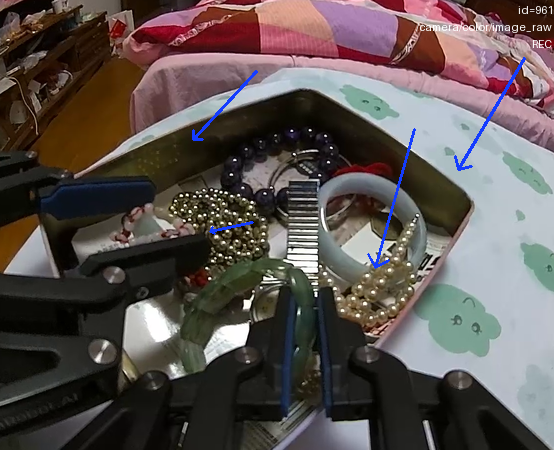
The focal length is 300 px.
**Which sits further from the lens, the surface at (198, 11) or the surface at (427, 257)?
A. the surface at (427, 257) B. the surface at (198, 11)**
B

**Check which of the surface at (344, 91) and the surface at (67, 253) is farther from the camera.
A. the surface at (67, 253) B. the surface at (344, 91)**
B

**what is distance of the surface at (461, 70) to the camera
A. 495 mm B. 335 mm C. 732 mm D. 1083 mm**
C

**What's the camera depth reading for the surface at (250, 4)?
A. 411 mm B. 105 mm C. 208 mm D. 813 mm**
D

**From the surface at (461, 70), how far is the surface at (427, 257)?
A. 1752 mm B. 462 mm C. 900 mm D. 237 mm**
C

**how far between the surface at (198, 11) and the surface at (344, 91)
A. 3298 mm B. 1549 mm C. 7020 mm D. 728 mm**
D

